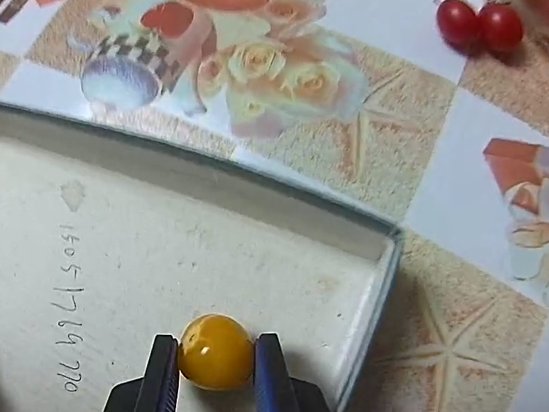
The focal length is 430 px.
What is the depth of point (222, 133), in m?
0.16
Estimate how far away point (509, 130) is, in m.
0.13
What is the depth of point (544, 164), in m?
0.12
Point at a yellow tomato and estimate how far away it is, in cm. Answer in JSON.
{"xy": [215, 349], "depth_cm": 11.1}
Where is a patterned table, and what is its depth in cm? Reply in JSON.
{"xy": [293, 81], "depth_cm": 15.6}
